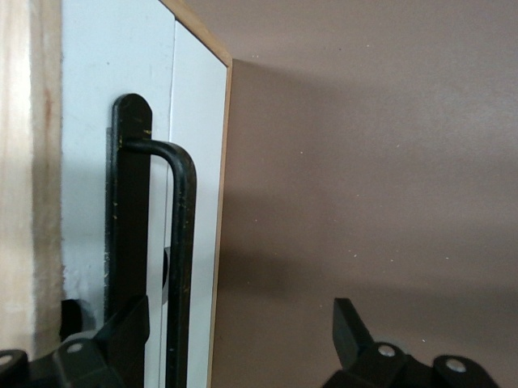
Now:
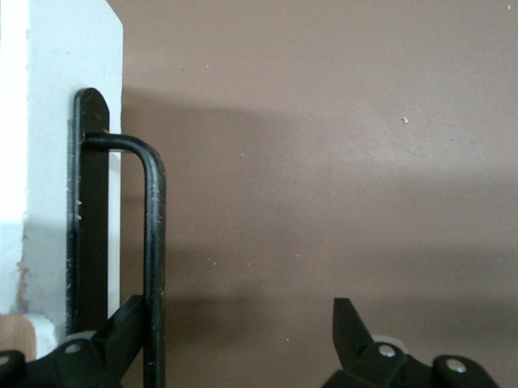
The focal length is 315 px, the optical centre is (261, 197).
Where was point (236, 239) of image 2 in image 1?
[380, 234]
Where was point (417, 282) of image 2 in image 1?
out of view
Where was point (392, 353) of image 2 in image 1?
on the gripper
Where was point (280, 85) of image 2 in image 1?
[451, 67]
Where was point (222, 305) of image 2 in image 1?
[359, 297]
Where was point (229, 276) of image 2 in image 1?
[369, 269]
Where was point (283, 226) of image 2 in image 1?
[434, 226]
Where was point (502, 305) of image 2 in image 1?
out of view
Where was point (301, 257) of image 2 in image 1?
[451, 260]
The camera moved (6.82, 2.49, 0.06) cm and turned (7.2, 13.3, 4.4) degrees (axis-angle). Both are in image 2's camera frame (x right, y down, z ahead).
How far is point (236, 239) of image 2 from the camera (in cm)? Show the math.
Match in image 1: (380, 234)
Lens distortion: small
With the camera's turn undone = (380, 234) rotated by (-7.2, -13.3, -4.4) degrees = (307, 265)
Parallax in x = 307 − 236 = 71 px
Pixels from centre = 307 − 261 = 46 px
Depth = (focal length × move right − pixels from centre × move ahead) ÷ parallax = (315 × 6.82 − 46 × 0.06) ÷ 71 = (2148.3 − 2.76) ÷ 71 = 2145.54 ÷ 71 = 30.2 cm
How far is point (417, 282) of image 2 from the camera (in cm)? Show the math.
Match in image 1: out of view, so can't triangulate
Depth ≈ 30.1 cm
